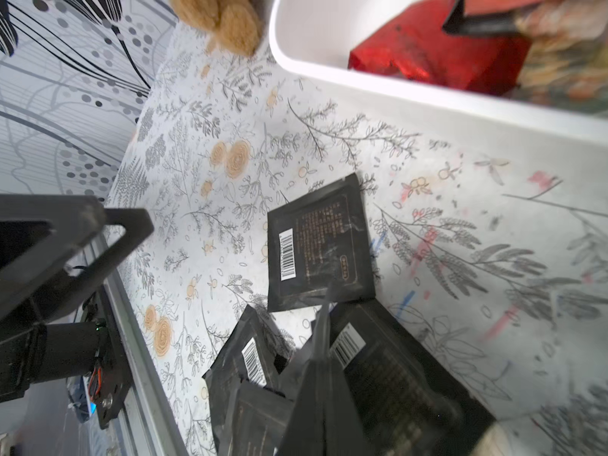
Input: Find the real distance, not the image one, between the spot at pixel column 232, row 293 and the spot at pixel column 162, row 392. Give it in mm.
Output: 140 millimeters
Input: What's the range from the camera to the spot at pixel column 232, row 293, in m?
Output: 0.240 meters
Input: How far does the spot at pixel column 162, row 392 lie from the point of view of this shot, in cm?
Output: 28.0 centimeters
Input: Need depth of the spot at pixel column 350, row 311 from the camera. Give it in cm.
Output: 15.4 centimeters
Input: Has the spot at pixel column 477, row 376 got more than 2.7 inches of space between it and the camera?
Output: yes
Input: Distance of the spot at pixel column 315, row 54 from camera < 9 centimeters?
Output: no
